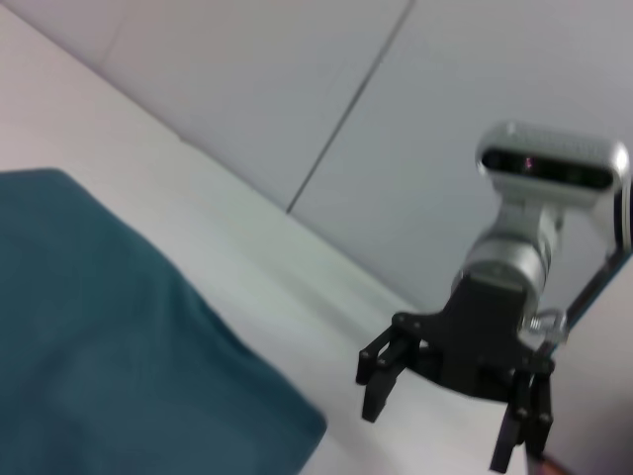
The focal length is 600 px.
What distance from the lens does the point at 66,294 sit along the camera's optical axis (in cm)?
38.3

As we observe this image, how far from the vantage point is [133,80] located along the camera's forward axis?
944mm

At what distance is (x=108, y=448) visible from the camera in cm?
29.1

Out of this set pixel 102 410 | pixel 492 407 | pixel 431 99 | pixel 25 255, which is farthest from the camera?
pixel 431 99

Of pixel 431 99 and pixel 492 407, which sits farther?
pixel 431 99

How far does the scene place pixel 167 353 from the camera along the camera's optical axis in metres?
0.389

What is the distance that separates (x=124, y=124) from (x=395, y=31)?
0.382 m

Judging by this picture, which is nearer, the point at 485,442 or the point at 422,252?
the point at 485,442

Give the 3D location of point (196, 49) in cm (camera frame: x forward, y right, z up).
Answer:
(90.5, -17.0, 28.6)

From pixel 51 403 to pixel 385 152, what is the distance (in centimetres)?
63.2

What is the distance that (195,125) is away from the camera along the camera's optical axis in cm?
92.5

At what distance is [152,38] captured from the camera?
0.922 meters

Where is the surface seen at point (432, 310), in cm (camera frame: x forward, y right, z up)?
(86.0, 17.5, -9.8)

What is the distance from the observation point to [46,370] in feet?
1.028

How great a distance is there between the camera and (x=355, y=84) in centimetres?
84.4

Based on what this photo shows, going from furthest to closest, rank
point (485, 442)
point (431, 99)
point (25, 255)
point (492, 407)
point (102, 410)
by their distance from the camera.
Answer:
point (431, 99), point (492, 407), point (485, 442), point (25, 255), point (102, 410)

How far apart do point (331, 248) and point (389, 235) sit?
3.34 inches

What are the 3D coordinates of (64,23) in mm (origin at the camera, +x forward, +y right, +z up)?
(960, -387, 345)

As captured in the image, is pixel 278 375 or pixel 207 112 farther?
pixel 207 112

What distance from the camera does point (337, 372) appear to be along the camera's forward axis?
1.682 feet

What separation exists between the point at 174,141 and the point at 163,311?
498 millimetres

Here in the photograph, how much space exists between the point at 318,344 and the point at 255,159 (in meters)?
0.435

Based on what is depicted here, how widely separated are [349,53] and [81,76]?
390 millimetres
